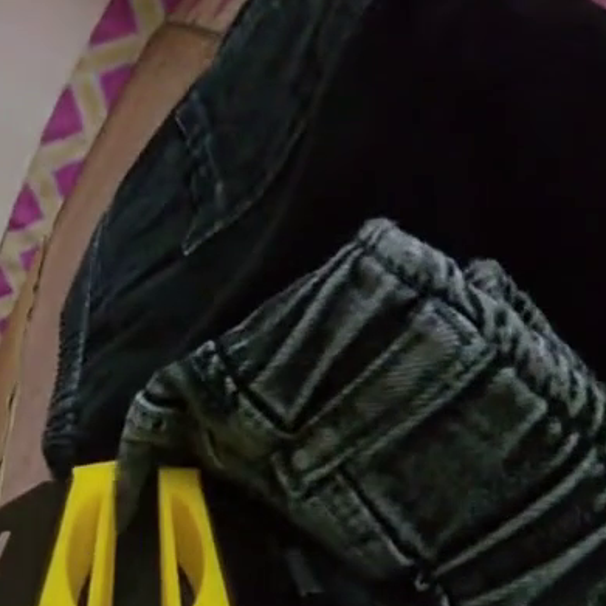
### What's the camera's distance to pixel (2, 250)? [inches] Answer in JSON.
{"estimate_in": 77.8}

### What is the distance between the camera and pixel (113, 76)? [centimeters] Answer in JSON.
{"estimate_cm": 176.6}

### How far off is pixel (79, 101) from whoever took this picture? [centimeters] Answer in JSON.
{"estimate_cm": 176.8}

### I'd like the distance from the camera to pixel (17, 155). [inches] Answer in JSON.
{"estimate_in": 71.0}

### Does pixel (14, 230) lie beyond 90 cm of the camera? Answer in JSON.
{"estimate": true}

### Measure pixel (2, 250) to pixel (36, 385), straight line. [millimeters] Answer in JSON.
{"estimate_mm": 1497}

